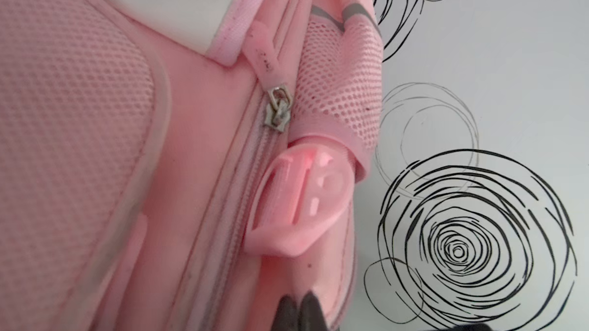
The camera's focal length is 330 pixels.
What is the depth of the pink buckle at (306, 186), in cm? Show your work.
Physical size ≈ 3.7 cm
Edge pixels: (283, 256), (320, 145)
Apparent size = √((320 - 283)² + (256 - 145)²) = 117 px
Distance from the camera = focal length · physical size / apparent size = 330 · 3.7 / 117 = 10.4 cm
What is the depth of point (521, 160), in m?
0.53
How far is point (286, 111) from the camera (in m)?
0.13
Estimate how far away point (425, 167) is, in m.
0.60
